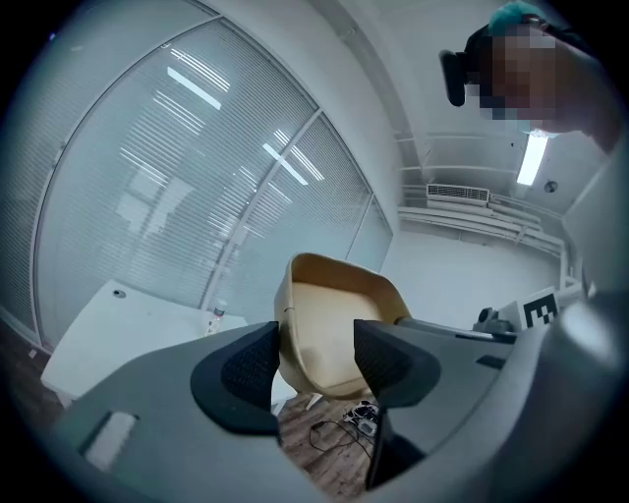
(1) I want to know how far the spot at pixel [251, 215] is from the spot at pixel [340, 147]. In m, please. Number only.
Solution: 0.985
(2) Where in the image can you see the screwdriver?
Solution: not in the image
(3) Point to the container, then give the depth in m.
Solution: [329, 313], 0.136 metres
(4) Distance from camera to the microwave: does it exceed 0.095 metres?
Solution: no microwave in this image
